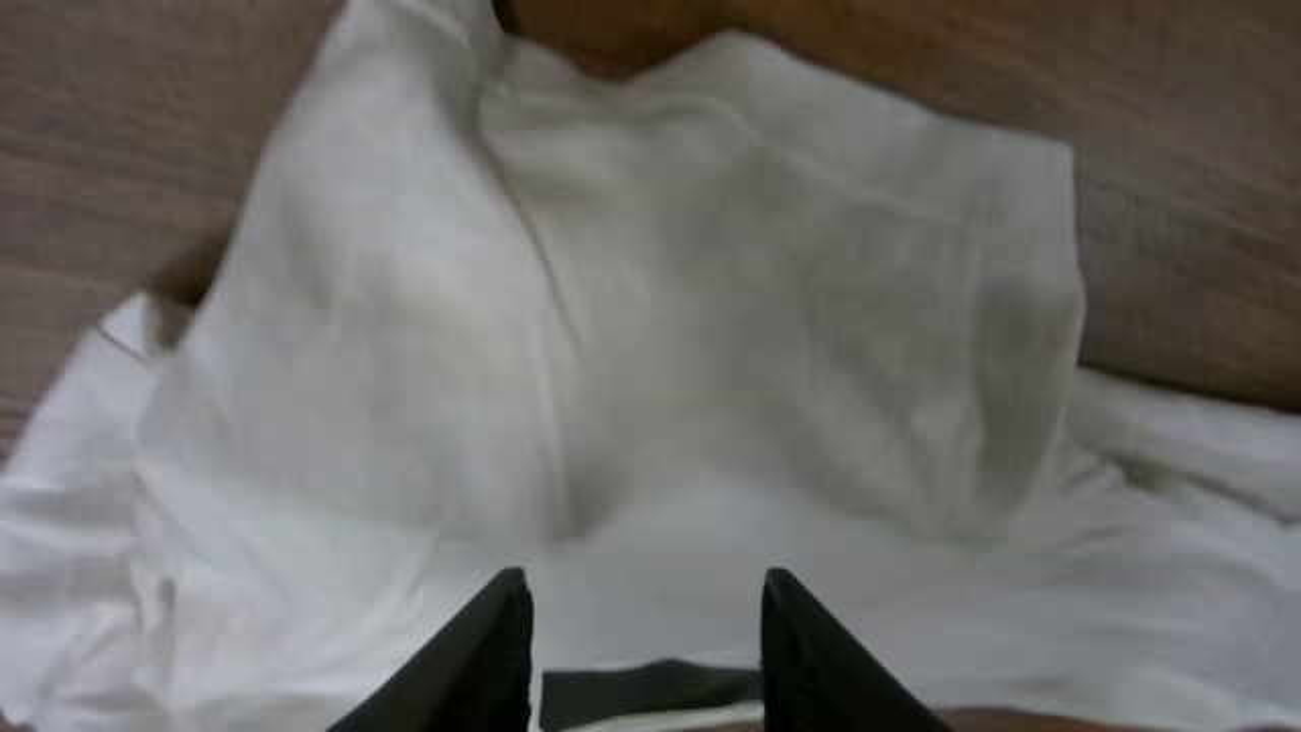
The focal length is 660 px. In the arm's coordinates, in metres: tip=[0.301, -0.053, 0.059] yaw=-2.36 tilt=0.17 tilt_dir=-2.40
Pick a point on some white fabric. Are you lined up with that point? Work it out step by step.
White fabric: pixel (635, 334)
Where the gripper would land: (600, 386)
Offset right in the image: about 0.008 m
Offset up in the image: about 0.013 m
Image right, in the arm's axes = (cos(yaw), sin(yaw)) = (cos(-2.36), sin(-2.36)) = (-0.710, -0.704)
Image up, in the arm's axes = (-sin(yaw), cos(yaw)) = (0.704, -0.710)
Move = offset right * image right + offset up * image up = 0.008 * (-0.710, -0.704) + 0.013 * (0.704, -0.710) = (0.003, -0.015) m
Goal = tip + move = (0.301, -0.053) + (0.003, -0.015) = (0.304, -0.068) m
Distance to move = sqrt(0.003^2 + (-0.015)^2) = 0.015 m
Lined up (within 0.02 m)? 0.015 < 0.02, so yes
